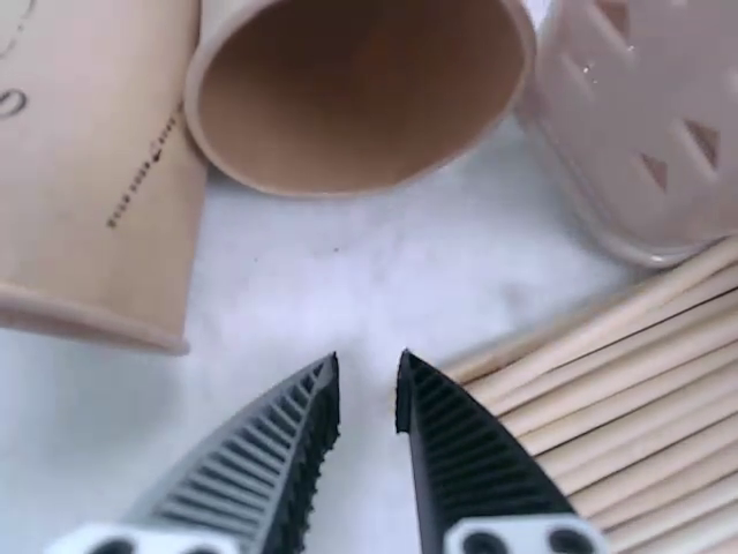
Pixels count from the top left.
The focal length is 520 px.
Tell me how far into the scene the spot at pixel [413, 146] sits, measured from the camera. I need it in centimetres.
13.5
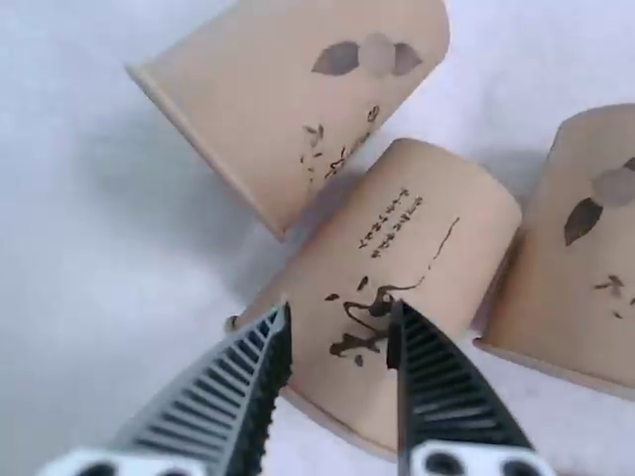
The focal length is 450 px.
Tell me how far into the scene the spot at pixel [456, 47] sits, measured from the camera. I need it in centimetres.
16.3
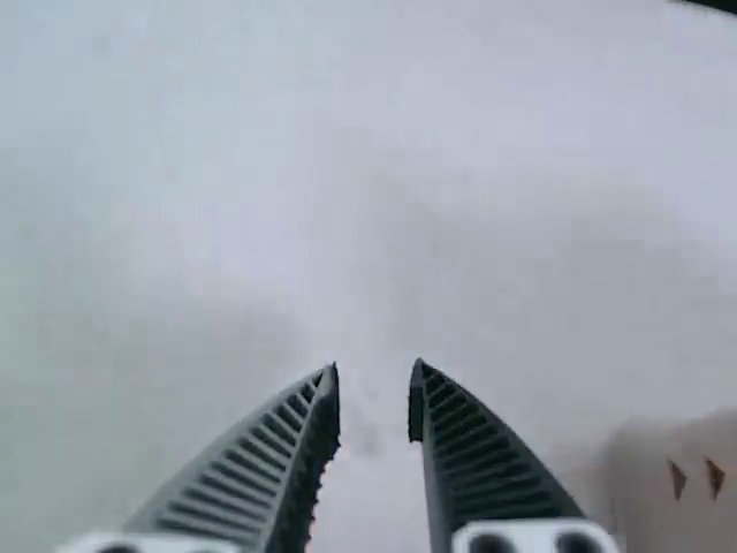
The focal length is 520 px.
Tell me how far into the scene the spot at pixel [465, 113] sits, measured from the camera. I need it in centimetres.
22.6
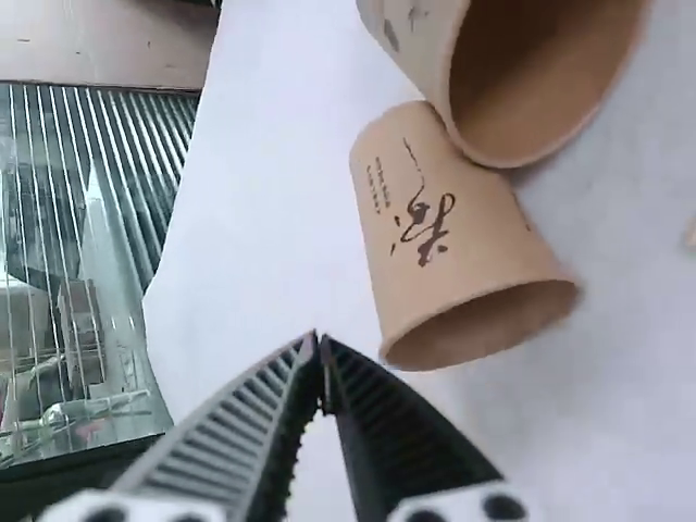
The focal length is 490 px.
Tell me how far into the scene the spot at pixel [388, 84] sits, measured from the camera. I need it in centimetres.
24.4
